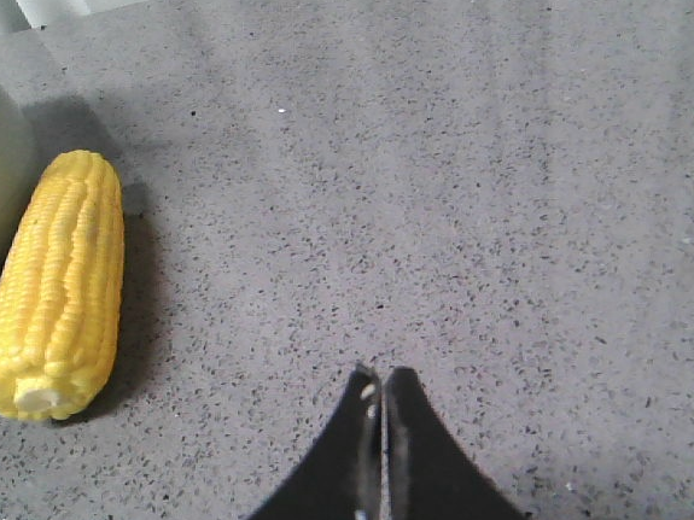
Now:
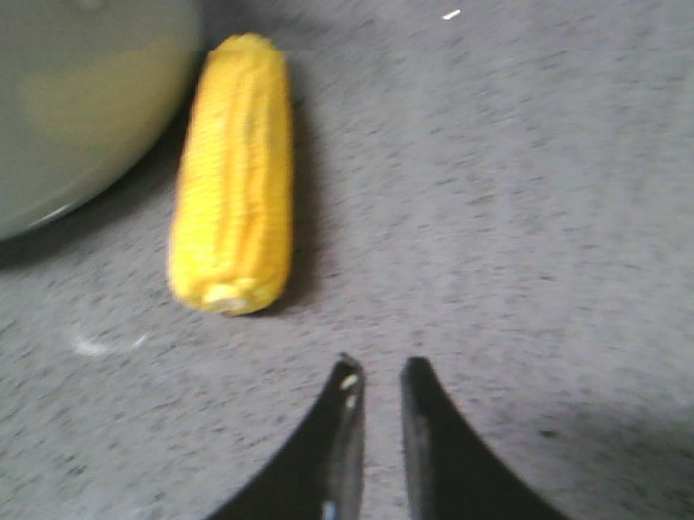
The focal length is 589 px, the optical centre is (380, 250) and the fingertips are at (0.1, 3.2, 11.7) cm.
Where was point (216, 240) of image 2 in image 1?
[19, 328]
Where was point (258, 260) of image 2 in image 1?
[66, 341]
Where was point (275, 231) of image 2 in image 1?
[91, 314]
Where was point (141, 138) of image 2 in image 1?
out of view
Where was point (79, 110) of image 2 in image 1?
out of view
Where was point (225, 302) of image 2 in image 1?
[36, 398]
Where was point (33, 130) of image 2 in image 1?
out of view
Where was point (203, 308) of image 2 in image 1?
[16, 413]
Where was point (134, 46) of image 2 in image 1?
out of view
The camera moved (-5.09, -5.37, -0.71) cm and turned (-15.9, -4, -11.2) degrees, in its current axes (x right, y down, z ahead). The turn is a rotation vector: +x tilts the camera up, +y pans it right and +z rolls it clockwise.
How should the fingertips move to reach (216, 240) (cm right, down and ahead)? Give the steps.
Match in image 1: (19, 328)
Lens distortion: small
With the camera's turn undone = (19, 328) rotated by (15.9, 4, 11.2) degrees = (75, 98)
Parallax in y = 98 - 240 = -142 px
Pixels from centre = 98 - 250 = -152 px
Depth = (focal length × move down - pixels from centre × move ahead) / parallax = (589 × (-5.37) - (-152) × (-0.71)) / (-142) = (-3162.93 - 107.92) / (-142) = -3270.85 / (-142) = 23.0 cm
Right of the camera = (x - centre x) × depth / focal length = (216 - 380) × 23.0 / 589 = -6.4 cm
Down from the camera = (y - centre y) × depth / focal length = (240 - 250) × 23.0 / 589 = -0.4 cm
From the fingertips = (right, down, depth) - fingertips = (-6.4, -0.4, 23.0) - (0.1, 3.2, 11.7) = (-6.5, -3.6, 11.3) cm
Would the fingertips close on that exact spot? no
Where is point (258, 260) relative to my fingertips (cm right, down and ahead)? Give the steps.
Match in image 1: (66, 341)
Lens distortion: small
With the camera's turn undone = (66, 341) rotated by (15.9, 4, 11.2) degrees = (119, 120)
Parallax in y = 120 - 260 = -140 px
Pixels from centre = 120 - 250 = -130 px
Depth = (focal length × move down - pixels from centre × move ahead) / parallax = (589 × (-5.37) - (-130) × (-0.71)) / (-140) = (-3162.93 - 92.3) / (-140) = -3255.23 / (-140) = 23.3 cm
Right of the camera = (x - centre x) × depth / focal length = (258 - 380) × 23.3 / 589 = -4.8 cm
Down from the camera = (y - centre y) × depth / focal length = (260 - 250) × 23.3 / 589 = 0.4 cm
From the fingertips = (right, down, depth) - fingertips = (-4.8, 0.4, 23.3) - (0.1, 3.2, 11.7) = (-4.9, -2.8, 11.6) cm
Would the fingertips close on that exact spot? no
